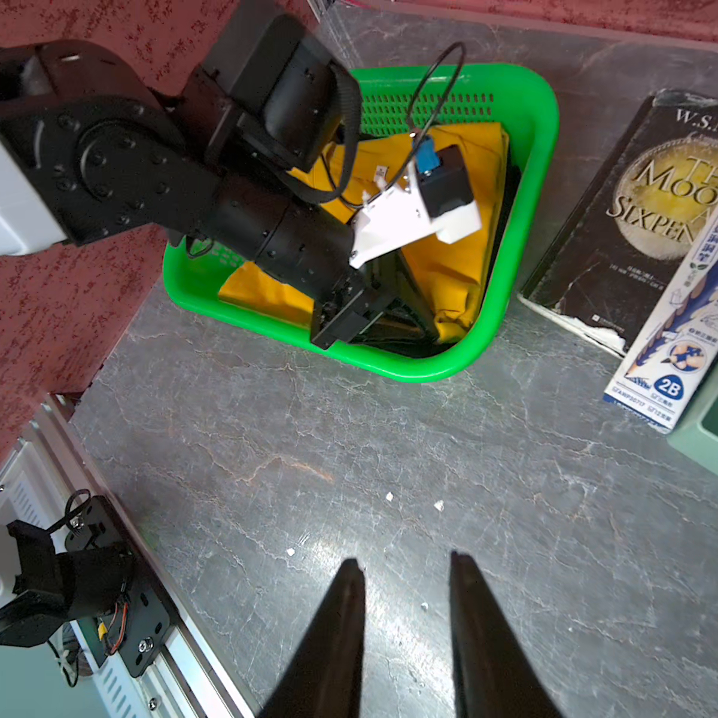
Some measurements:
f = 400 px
Question: Distance of the dark book from the gripper fingertips?
Answer: Something like 0.372 m.

Question: If the end effector should aim straight at the green basket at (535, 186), what in-plane move is needed?
Answer: The offset is 0.105 m right and 0.055 m up.

Question: Tool tip moves 0.2 m along its heading. Still short of the green basket afterwards?
Answer: yep

Question: Along the line the hand is pointing, how far ahead of the fingertips does the pencil box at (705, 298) lie?
Answer: The pencil box is 0.219 m ahead.

Question: Does aligning the hand with the pencil box involve moving right?
Answer: yep

